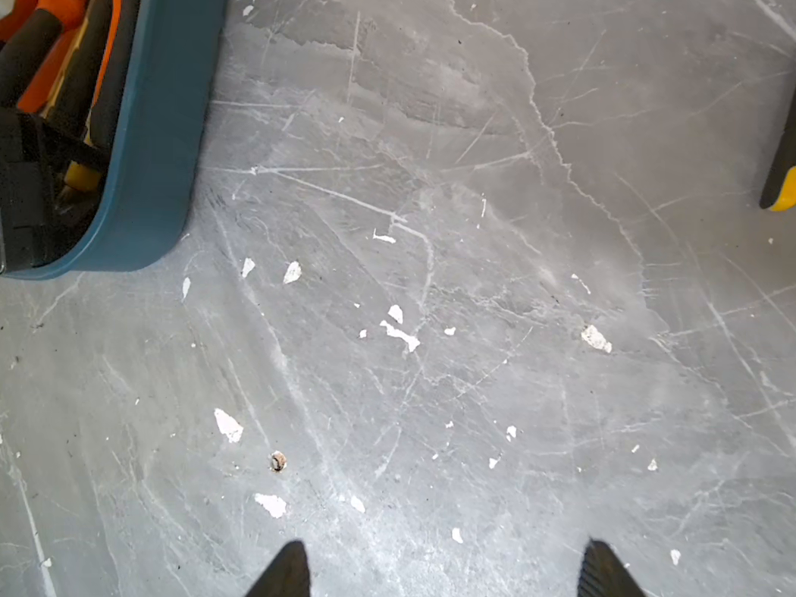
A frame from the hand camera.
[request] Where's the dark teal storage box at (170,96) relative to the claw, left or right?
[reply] left
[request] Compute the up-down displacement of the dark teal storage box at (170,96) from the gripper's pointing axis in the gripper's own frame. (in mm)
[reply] 48 millimetres up
